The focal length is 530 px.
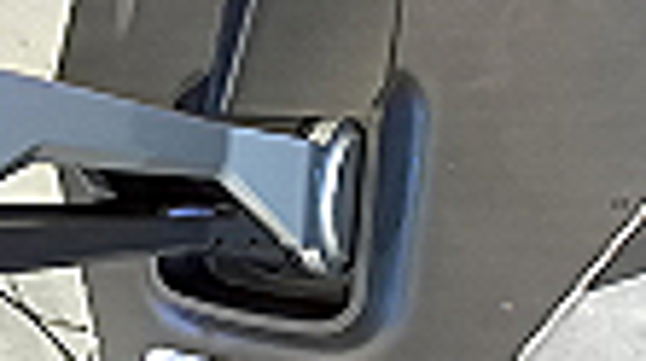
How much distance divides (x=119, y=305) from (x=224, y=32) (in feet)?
0.975

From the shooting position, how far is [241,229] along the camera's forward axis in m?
0.343

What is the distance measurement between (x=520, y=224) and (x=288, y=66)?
279 millimetres

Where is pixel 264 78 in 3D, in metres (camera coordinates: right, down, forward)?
(-0.059, -0.105, 0.543)

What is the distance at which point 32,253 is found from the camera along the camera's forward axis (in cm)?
22.5

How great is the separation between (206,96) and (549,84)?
0.323 metres

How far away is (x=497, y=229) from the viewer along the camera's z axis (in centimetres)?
38.6

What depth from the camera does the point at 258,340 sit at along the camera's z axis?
1.511 feet

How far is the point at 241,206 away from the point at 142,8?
35.7 centimetres

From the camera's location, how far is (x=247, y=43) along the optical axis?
0.565 m

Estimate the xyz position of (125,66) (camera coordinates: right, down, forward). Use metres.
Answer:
(-0.216, -0.125, 0.591)

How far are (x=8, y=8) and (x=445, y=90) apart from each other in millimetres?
1035

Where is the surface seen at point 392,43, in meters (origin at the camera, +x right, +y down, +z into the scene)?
(0.064, -0.125, 0.478)

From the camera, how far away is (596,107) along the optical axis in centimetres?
37.8

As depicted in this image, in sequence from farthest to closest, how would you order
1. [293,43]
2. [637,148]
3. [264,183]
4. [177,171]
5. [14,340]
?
[14,340]
[293,43]
[637,148]
[264,183]
[177,171]

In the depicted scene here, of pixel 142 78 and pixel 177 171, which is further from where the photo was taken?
pixel 142 78

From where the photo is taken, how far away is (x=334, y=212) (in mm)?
364

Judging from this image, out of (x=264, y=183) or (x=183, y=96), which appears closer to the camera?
(x=264, y=183)

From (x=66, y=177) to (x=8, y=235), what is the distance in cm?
39.1

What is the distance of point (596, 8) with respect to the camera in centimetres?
39.0

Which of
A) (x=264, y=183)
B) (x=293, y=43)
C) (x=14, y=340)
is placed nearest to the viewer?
(x=264, y=183)

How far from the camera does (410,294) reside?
1.317ft

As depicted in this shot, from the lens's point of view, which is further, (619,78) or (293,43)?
(293,43)
